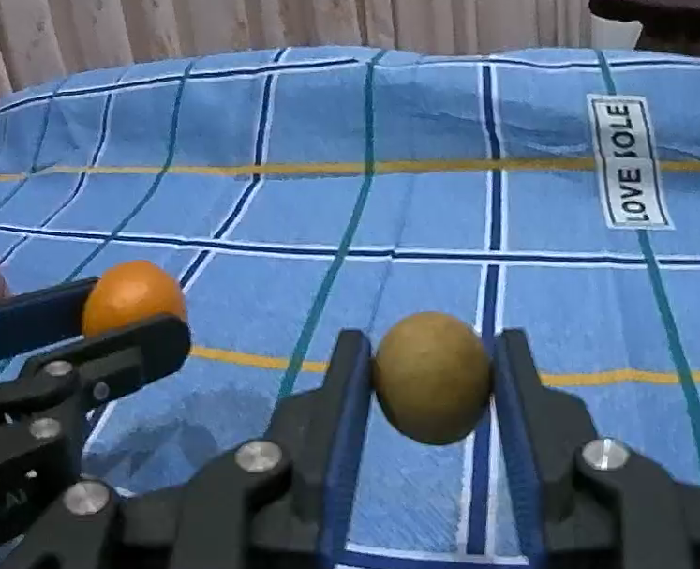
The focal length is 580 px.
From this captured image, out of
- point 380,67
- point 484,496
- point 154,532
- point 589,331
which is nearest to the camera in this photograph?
point 154,532

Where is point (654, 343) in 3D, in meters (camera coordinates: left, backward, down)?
(-0.119, -0.204, 0.027)

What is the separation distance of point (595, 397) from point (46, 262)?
31.4 centimetres

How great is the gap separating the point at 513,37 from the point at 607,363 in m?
2.042

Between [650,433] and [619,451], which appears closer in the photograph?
[619,451]

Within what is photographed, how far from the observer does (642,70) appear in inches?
11.88

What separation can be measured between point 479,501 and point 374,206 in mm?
190

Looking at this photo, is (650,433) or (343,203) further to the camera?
(343,203)

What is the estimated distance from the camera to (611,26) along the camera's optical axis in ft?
6.896

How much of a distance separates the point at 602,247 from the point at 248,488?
0.768 ft

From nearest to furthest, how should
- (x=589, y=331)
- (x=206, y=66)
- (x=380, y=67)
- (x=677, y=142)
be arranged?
1. (x=589, y=331)
2. (x=677, y=142)
3. (x=380, y=67)
4. (x=206, y=66)

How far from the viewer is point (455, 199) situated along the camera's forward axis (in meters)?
0.311

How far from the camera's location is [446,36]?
5.570ft

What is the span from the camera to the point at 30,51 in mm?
941

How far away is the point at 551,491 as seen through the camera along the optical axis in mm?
74

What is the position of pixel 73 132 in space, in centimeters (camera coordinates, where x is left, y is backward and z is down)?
(24.0, -43.9, -12.0)

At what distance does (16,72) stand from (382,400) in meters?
1.157

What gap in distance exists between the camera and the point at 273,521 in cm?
7.6

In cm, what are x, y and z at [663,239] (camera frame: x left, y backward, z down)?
(-15.7, -25.8, -1.9)

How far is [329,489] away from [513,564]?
3.90 inches

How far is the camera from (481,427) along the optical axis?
0.628 ft

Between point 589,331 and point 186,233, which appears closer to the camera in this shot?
point 589,331

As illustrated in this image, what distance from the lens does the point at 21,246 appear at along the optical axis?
34.8 cm
